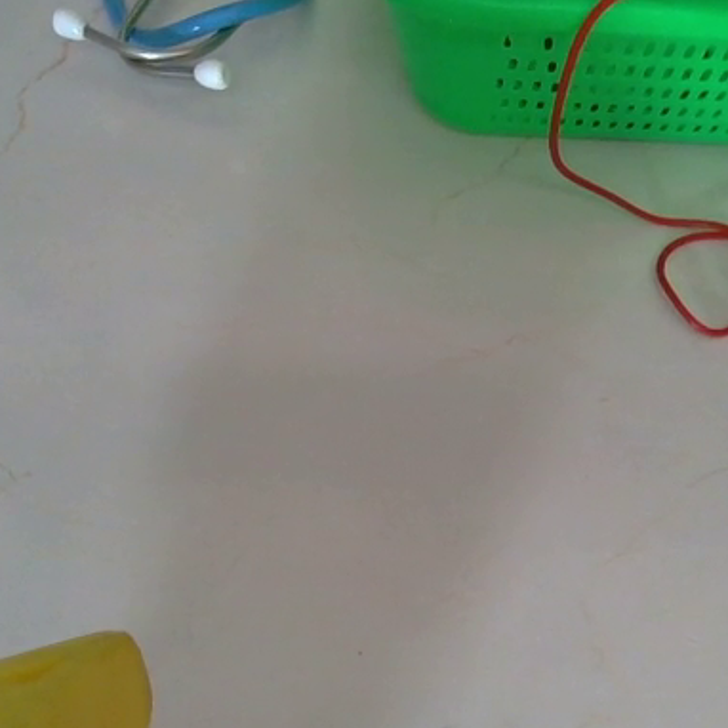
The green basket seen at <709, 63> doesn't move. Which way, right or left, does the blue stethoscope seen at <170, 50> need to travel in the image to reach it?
Right
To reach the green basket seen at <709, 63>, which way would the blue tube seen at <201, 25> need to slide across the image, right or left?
Right
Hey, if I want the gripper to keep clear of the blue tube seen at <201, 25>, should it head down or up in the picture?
Down
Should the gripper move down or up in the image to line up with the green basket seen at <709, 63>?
Up
